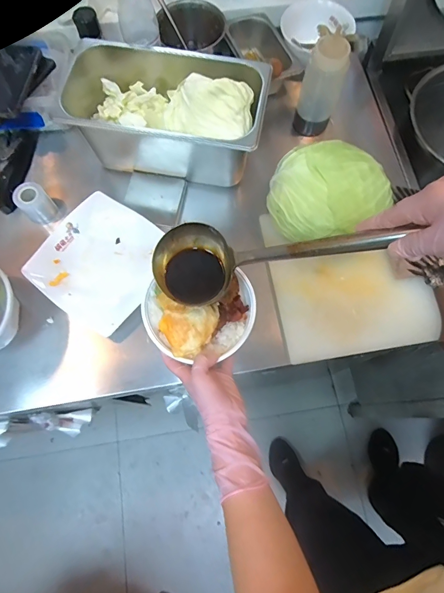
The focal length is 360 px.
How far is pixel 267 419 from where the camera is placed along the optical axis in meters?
1.30

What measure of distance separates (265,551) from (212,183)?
57.0 centimetres

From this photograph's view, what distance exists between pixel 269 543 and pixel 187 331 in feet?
0.85

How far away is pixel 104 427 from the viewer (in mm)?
1280

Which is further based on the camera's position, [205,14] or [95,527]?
[95,527]

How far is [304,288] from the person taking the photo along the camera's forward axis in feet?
2.02

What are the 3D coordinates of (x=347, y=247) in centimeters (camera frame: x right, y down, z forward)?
(12.5, -4.9, 36.1)

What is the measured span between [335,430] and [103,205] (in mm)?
1097

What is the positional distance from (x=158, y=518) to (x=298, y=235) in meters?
1.13

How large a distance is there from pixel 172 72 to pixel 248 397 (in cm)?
102.3

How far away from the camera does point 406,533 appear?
1.12 metres

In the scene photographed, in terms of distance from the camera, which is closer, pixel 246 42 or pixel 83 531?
pixel 246 42

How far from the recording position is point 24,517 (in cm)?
123.5

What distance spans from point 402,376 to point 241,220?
0.54m

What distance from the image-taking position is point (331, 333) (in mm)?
593

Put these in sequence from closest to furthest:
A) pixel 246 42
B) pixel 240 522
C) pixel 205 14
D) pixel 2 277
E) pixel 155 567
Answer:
1. pixel 240 522
2. pixel 2 277
3. pixel 205 14
4. pixel 246 42
5. pixel 155 567

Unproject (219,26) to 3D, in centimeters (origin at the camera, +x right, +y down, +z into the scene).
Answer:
(-0.4, -53.9, 72.7)

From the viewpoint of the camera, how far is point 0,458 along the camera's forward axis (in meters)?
1.28

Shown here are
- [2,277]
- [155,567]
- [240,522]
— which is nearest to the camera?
[240,522]

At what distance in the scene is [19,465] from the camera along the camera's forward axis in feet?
4.21

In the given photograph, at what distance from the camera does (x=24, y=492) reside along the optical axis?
126.3 centimetres

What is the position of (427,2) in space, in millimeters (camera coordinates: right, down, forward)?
(410, -587, 726)
